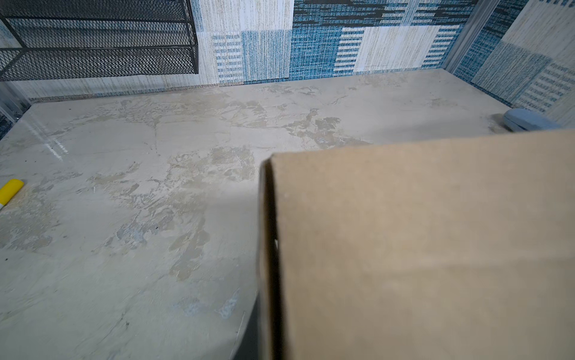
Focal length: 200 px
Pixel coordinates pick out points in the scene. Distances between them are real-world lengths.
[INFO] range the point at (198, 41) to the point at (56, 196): 390 mm.
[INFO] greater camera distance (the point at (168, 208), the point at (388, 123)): The point at (388, 123).
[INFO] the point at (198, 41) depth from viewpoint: 470 mm.
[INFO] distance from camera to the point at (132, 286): 221 mm.
